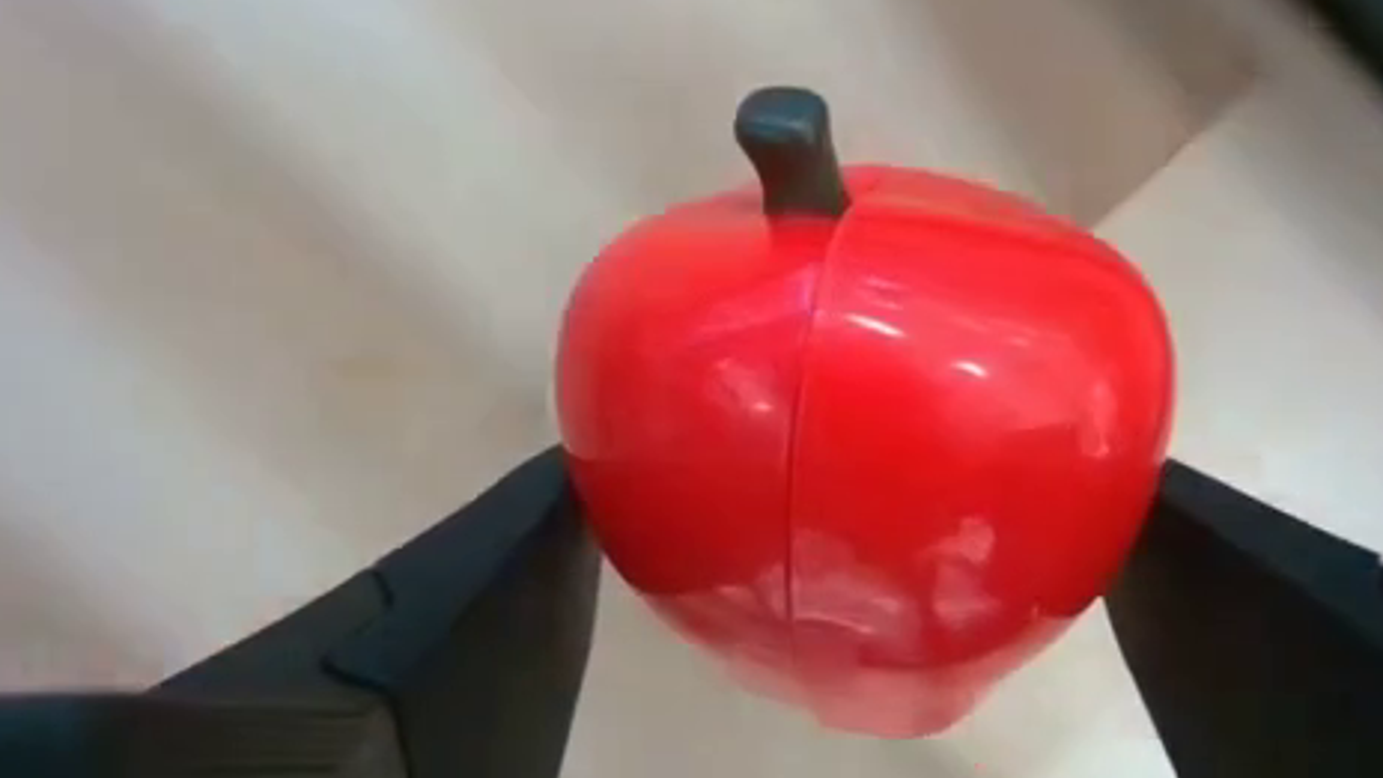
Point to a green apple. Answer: No green apple in view.
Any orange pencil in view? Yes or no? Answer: No.
